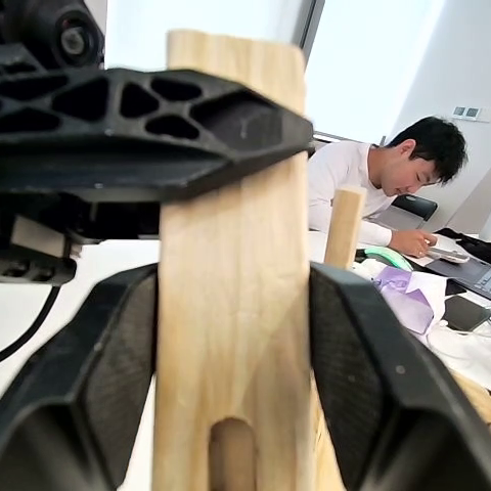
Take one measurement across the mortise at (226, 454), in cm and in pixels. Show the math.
Actual span ≈ 1.2 cm
Edge pixels: (209, 454), (256, 454)
Span in the image = 256 − 209 = 47 px
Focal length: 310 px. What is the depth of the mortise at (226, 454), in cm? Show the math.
Depth = focal length × actual span ÷ span in the image = 310 × 1.2 ÷ 47 = 7.9 cm
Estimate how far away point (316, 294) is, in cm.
8.2
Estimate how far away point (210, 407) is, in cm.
8.1
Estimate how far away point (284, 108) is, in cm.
8.0
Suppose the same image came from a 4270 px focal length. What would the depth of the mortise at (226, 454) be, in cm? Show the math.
Depth = focal length × actual span ÷ span in the image = 4270 × 1.2 ÷ 47 = 109.0 cm
